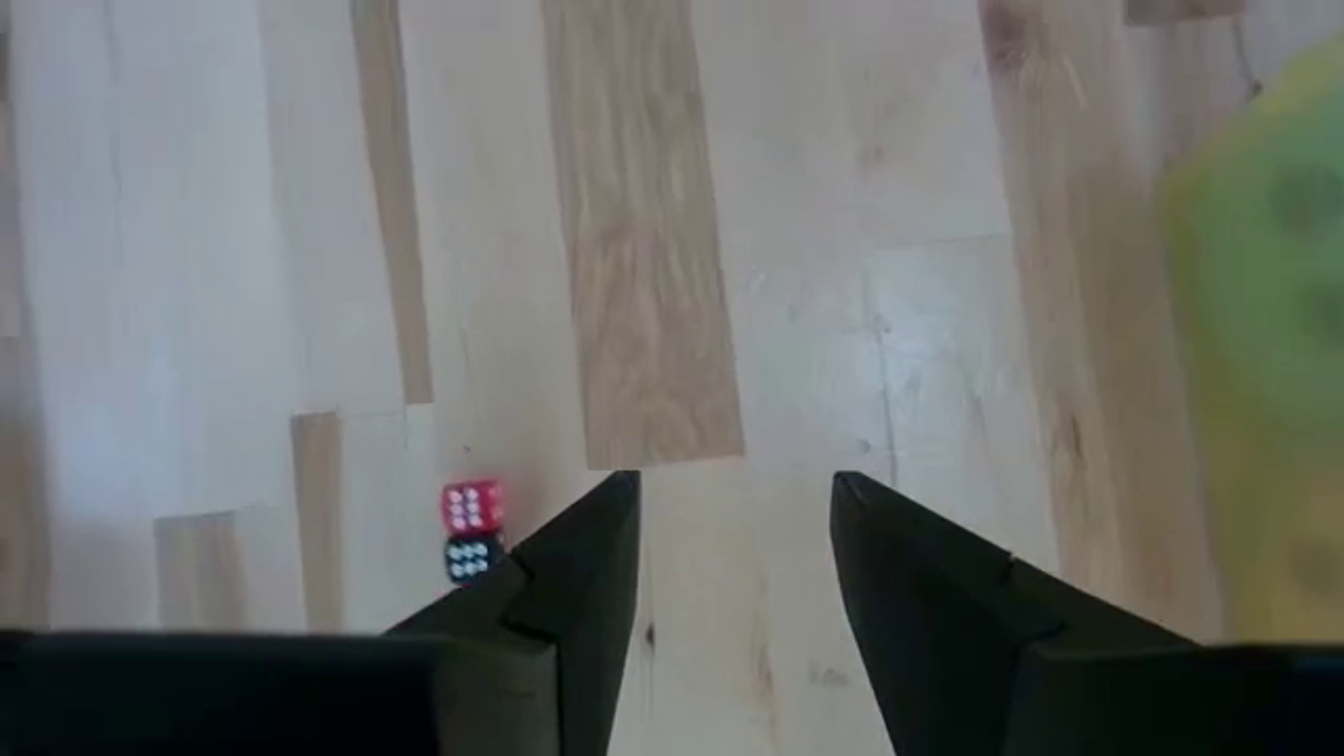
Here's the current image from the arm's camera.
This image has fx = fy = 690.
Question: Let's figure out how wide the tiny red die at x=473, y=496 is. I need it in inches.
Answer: The tiny red die at x=473, y=496: about 0.6 inches.

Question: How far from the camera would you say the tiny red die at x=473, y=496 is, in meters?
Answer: That's 0.189 meters.

